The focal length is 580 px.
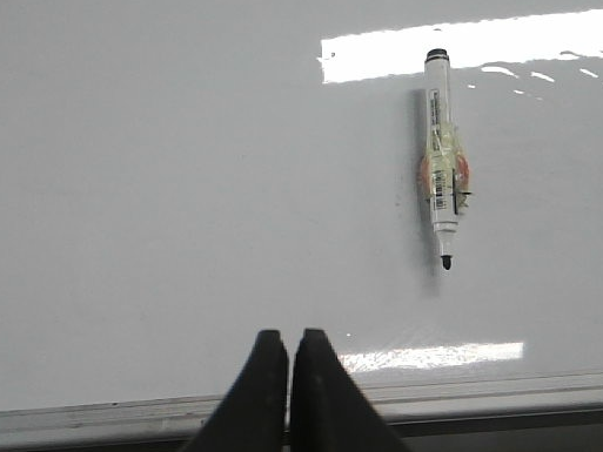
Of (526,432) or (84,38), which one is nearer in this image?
(526,432)

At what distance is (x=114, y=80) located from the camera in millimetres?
380

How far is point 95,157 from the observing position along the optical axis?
0.363m

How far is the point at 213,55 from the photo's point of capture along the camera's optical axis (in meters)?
0.386

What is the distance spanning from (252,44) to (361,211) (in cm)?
13.9

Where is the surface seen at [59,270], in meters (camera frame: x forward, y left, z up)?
(0.342, 0.143, -0.026)

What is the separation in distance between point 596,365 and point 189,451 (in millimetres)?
318

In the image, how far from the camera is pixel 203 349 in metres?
0.330

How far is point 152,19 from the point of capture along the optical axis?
0.394 metres

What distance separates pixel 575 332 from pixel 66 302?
0.956ft

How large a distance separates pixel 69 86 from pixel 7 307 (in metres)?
0.146

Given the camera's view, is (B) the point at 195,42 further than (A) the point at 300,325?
Yes

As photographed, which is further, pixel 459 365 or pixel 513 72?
pixel 513 72

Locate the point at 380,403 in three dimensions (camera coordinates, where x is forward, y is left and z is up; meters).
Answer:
(0.323, -0.043, -0.097)

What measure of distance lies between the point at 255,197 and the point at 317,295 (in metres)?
0.071

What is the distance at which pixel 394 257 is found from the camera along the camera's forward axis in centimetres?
34.7

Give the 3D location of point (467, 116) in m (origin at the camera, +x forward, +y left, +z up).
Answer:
(0.375, -0.107, 0.071)

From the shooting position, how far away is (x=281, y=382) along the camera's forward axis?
9.2 centimetres

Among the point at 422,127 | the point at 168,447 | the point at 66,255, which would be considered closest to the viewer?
the point at 168,447

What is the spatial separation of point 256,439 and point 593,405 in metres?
0.304

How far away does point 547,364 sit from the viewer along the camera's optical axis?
0.332m

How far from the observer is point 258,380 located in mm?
92

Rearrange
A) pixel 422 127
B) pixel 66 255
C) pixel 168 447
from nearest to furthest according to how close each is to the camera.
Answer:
pixel 168 447 < pixel 66 255 < pixel 422 127
